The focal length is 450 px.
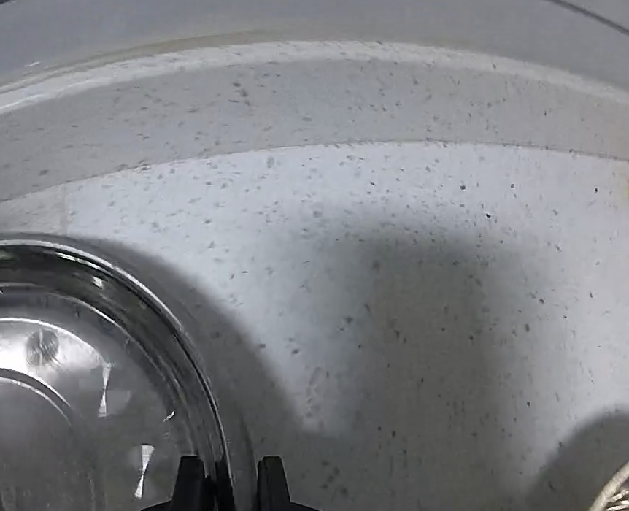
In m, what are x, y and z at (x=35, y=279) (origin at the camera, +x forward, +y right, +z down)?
(0.141, -0.101, 0.005)

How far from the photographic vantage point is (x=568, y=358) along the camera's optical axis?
0.168 m

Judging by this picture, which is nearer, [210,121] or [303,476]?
[303,476]

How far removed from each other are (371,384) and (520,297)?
0.268 feet

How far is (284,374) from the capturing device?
0.483 feet

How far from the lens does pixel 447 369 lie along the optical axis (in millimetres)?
157

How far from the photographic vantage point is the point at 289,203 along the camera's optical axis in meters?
0.191

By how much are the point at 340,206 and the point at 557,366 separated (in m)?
0.115

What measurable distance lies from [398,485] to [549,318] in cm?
10.1

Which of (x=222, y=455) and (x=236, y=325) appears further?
(x=236, y=325)

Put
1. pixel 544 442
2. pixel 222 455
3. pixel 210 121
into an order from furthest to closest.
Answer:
pixel 210 121 > pixel 544 442 > pixel 222 455

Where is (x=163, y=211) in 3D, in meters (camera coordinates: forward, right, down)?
(0.182, -0.062, -0.020)

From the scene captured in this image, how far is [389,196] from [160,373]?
12.5 centimetres

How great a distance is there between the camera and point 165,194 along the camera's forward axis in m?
0.187

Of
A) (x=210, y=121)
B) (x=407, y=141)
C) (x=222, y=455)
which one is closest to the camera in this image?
(x=222, y=455)

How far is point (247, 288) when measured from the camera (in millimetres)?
165

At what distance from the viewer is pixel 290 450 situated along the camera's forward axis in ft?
0.438

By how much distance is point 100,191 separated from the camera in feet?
0.604

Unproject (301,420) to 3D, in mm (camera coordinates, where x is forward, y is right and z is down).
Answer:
(139, -3, 54)

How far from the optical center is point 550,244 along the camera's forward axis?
0.660 ft

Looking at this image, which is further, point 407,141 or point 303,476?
point 407,141

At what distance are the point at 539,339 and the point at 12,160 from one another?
0.235 meters

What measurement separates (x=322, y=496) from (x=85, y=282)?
0.109 meters
